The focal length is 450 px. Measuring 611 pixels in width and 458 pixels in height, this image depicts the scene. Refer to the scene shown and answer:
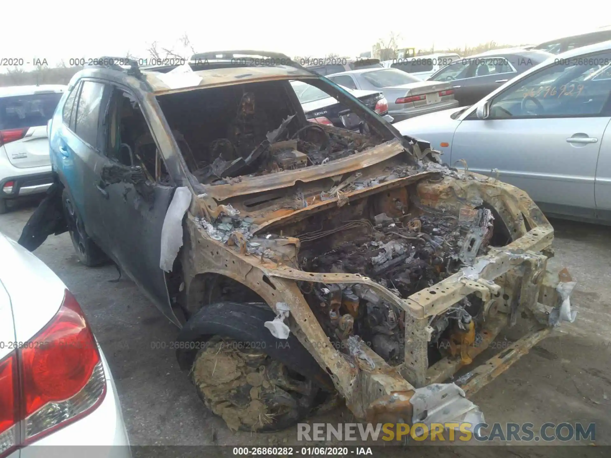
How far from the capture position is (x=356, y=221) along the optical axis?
3.04 m

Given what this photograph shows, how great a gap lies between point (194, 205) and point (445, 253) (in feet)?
4.81

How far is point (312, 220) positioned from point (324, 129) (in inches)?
55.5

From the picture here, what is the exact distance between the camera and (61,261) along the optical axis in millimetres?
4930

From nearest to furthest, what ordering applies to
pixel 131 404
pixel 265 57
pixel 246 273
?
pixel 246 273
pixel 131 404
pixel 265 57

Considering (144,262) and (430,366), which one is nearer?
(430,366)

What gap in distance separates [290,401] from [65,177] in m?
2.94

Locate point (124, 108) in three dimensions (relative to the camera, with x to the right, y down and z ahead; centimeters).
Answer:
(-132, -88, 331)

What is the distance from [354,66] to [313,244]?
726cm

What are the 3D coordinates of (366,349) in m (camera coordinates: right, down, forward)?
(0.28, 0.55, 2.07)

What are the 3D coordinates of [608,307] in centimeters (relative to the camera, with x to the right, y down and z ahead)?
(219, 57, 327)

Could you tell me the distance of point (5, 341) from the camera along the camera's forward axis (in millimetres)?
1242

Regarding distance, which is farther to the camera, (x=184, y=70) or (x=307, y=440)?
(x=184, y=70)

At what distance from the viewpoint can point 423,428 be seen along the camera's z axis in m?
1.76

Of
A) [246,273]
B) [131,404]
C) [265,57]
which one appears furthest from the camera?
[265,57]

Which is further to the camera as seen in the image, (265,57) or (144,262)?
(265,57)

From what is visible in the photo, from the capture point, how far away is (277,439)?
2.43 m

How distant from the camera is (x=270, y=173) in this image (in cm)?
296

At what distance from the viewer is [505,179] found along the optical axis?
4418 mm

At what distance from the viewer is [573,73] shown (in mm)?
4105

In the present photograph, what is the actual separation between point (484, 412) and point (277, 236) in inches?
59.5

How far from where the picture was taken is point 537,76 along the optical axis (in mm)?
4277

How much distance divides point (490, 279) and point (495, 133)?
2.66 meters
